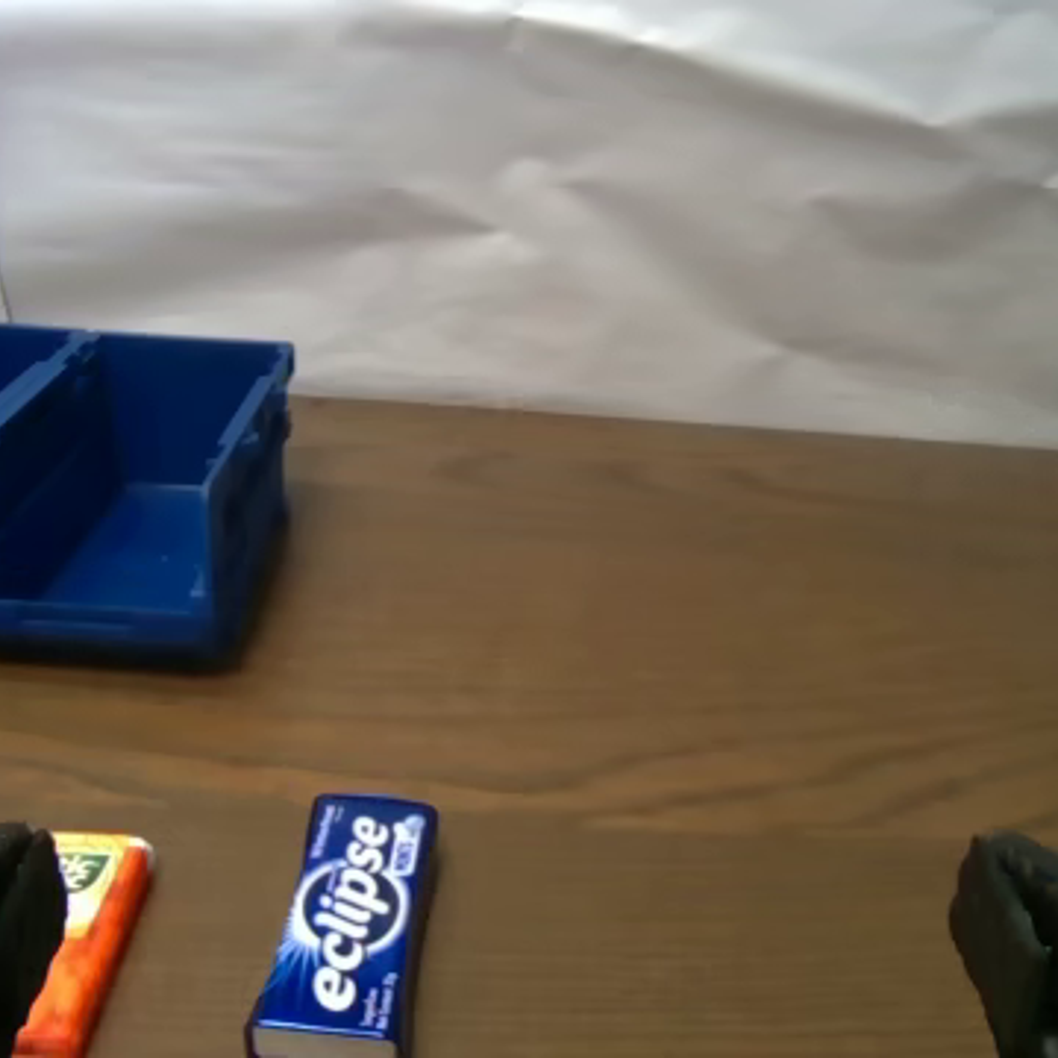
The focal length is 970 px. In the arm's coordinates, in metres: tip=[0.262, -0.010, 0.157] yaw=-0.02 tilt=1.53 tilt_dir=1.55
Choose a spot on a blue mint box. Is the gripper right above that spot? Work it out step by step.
Blue mint box: pixel (342, 983)
Where the gripper would land: below the image
Gap right in the image ≈ -0.035 m
Gap up in the image ≈ 0.077 m
Image right, in the arm's axes = (cos(yaw), sin(yaw)) = (cos(-0.02), sin(-0.02)) = (1.000, -0.020)
Image up, in the arm's axes = (-sin(yaw), cos(yaw)) = (0.020, 1.000)
Move = gap right × image right + gap up × image up = -0.035 × (1.000, -0.020) + 0.077 × (0.020, 1.000) = (-0.033, 0.078) m
Goal = tip + move = (0.262, -0.010) + (-0.033, 0.078) = (0.229, 0.068) m
Length of the move = √((-0.033)² + 0.078²) = 0.085 m
Lined up (within 0.02 m)? 0.085 ≥ 0.02, so no
